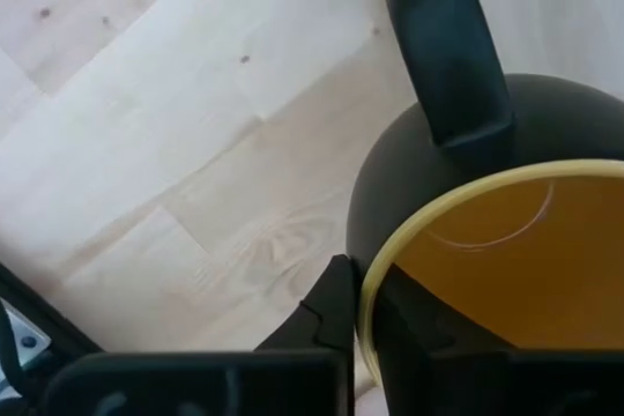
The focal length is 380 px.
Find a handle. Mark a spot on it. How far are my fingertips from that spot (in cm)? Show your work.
Where the fingertips would meet: at (362, 277), depth ≈ 11.0 cm
Handle: at (442, 29), depth ≈ 7.6 cm
Forward = object depth - fingertip depth = 7.6 - 11.0 = -3.4 cm
Right of the fingertips ≈ 1.3 cm
Down from the fingertips ≈ -5.6 cm
Total distance = √(forward² + right² + down²) = √((-3.4)² + 1.3² + (-5.6)²) = 6.7 cm
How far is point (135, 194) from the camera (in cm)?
25.4
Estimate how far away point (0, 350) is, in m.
0.24
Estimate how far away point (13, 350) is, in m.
0.25
